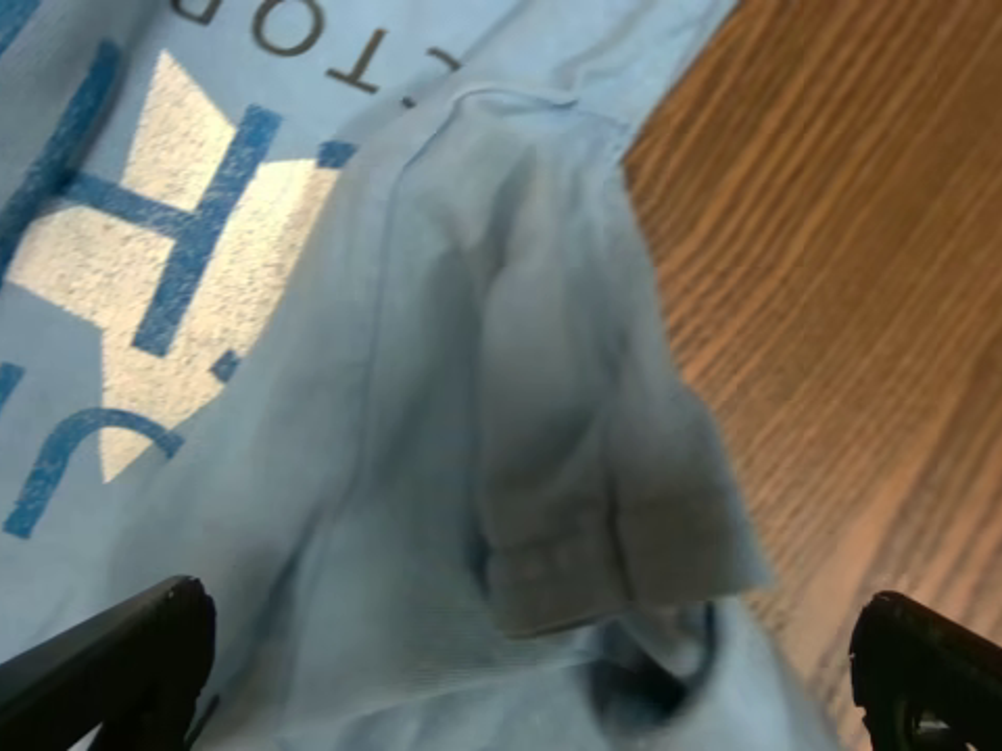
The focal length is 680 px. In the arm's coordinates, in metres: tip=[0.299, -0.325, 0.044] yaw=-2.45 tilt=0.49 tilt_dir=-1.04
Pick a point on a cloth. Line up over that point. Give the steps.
Cloth: at (353, 414)
Where the gripper would land: (523, 581)
Gap right in the picture: about -0.032 m
Gap up in the picture: about 0.027 m
Picture right, in the arm's axes = (cos(yaw), sin(yaw)) = (cos(-2.45), sin(-2.45)) = (-0.770, -0.638)
Picture up, in the arm's axes = (-sin(yaw), cos(yaw)) = (0.638, -0.770)
Move = gap right * picture right + gap up * picture up = -0.032 * (-0.770, -0.638) + 0.027 * (0.638, -0.770) = (0.042, 0.000) m
Goal = tip + move = (0.299, -0.325) + (0.042, 0.000) = (0.341, -0.325) m
Length of the move = sqrt(0.042^2 + 0.000^2) = 0.042 m
Lined up to begin with (within 0.02 m)? 0.042 >= 0.02, so no
